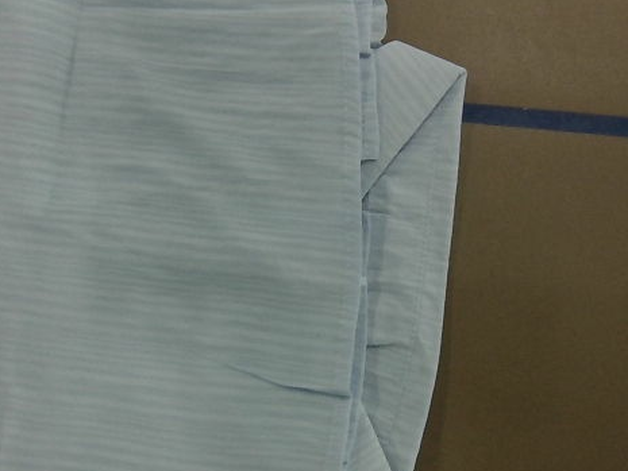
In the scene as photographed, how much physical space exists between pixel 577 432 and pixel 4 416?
0.851 ft

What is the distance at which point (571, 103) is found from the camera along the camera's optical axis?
295mm

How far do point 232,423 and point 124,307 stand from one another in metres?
0.07

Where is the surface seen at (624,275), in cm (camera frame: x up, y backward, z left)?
(-1.8, -28.0, -14.2)

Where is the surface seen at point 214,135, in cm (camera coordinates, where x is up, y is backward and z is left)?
(4.8, -30.2, 4.8)

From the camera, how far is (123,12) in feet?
1.05

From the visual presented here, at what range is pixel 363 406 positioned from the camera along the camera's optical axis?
27.9cm

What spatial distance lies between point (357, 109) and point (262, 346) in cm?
11.9

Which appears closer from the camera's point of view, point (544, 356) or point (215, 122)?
point (544, 356)

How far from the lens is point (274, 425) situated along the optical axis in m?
0.28

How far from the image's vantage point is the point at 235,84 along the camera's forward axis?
30.7 cm

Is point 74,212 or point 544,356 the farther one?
point 74,212

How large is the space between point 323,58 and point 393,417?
172 mm

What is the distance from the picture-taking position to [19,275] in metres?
0.30

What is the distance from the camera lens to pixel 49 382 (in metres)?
0.29

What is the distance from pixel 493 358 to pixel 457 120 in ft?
0.37

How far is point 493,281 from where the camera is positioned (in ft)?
0.93

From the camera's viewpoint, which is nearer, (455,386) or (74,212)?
(455,386)

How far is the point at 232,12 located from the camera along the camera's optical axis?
31.2 centimetres

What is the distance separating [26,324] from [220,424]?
10.4 cm

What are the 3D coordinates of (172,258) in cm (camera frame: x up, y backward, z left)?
(-1.1, -29.6, 6.6)
